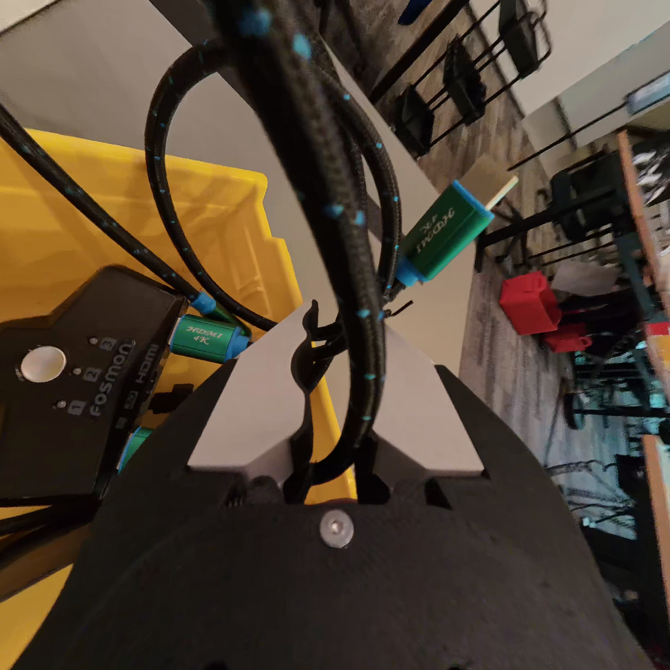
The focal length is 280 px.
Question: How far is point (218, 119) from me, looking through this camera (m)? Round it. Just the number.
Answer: 0.25

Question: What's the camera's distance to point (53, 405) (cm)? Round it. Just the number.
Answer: 10

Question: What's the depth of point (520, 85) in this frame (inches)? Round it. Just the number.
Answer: 131

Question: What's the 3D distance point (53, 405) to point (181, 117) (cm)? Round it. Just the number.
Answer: 24

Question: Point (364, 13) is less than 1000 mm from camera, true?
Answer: No.

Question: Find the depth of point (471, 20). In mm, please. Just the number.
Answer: 2962

